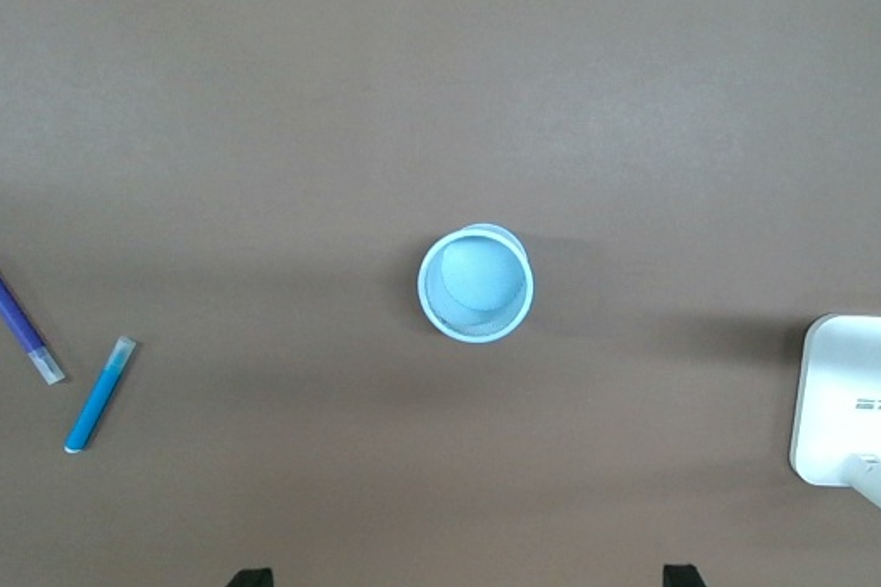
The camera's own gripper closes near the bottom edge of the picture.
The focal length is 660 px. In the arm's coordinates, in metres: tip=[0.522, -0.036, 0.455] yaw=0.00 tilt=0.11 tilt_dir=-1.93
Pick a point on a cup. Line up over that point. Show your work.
Cup: at (477, 280)
Going straight down, the gripper lands at: (512, 311)
Gap right in the image ≈ -0.032 m
Gap up in the image ≈ 0.017 m
Image right, in the arm's axes = (cos(yaw), sin(yaw)) = (cos(0.00), sin(0.00)) = (1.000, 0.000)
Image up, in the arm's axes = (-sin(yaw), cos(yaw)) = (0.000, 1.000)
Move = gap right × image right + gap up × image up = -0.032 × (1.000, 0.000) + 0.017 × (0.000, 1.000) = (-0.032, 0.017) m
Goal = tip + move = (0.522, -0.036) + (-0.032, 0.017) = (0.490, -0.019) m
Distance to move = √((-0.032)² + 0.017²) = 0.036 m
Lined up before moving (within 0.02 m)? 0.036 ≥ 0.02, so no
